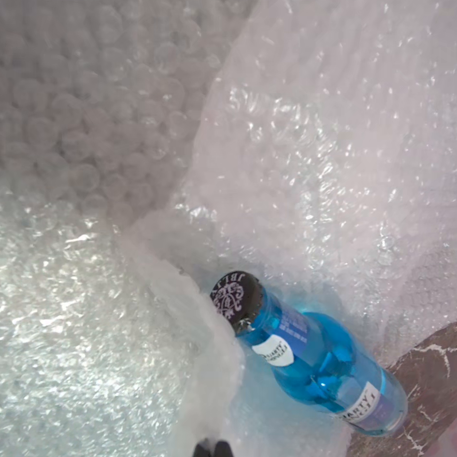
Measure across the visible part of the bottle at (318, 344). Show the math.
True size ≈ 4.9 cm
Edge pixels: (278, 384), (340, 323)
Size in pixels = √((340 − 278)² + (384 − 323)²) = 87 px
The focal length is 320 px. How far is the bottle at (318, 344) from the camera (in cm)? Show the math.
Distance = focal length × true size ÷ size in pixels = 320 × 4.9 ÷ 87 = 18.0 cm
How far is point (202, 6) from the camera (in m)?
0.116
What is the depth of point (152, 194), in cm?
14.0
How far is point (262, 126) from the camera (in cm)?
14.7
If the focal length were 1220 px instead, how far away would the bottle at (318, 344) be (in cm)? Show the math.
Distance = focal length × true size ÷ size in pixels = 1220 × 4.9 ÷ 87 = 68.7 cm
